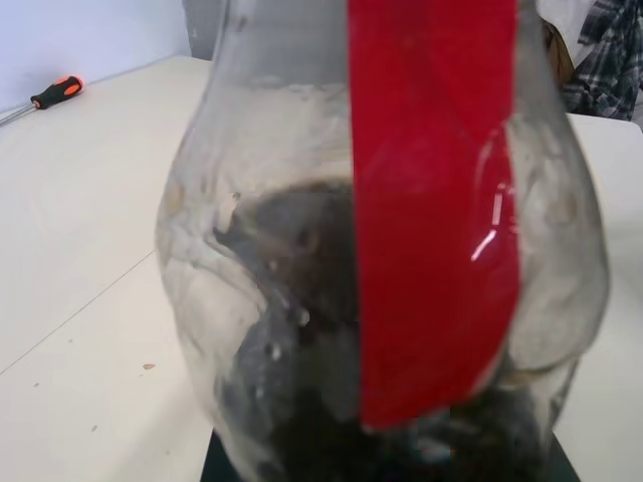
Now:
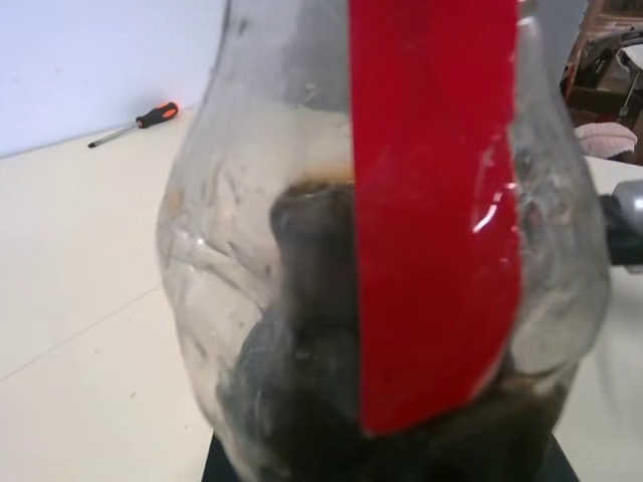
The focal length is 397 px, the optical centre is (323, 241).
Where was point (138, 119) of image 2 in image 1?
[33, 99]
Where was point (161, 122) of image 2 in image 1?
[63, 100]
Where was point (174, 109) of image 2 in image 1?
[77, 85]
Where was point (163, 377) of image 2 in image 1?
[116, 395]
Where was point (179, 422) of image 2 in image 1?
[144, 443]
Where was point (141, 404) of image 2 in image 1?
[95, 431]
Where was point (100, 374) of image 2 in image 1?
[38, 405]
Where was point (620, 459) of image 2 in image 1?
[590, 394]
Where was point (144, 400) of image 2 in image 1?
[98, 425]
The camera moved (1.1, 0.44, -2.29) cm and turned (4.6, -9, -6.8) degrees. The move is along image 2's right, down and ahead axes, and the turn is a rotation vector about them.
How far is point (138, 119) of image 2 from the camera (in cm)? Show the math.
Same point in image 1: (33, 99)
Lens distortion: too large to triangulate
Depth: about 62.1 cm
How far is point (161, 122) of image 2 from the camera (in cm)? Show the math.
Same point in image 1: (63, 100)
Lens distortion: small
With the camera's turn undone = (63, 100) rotated by (-4.6, 9, 6.8) degrees = (164, 121)
Parallax in x = 164 - 161 = 3 px, too small to triangulate
Depth: about 64.7 cm
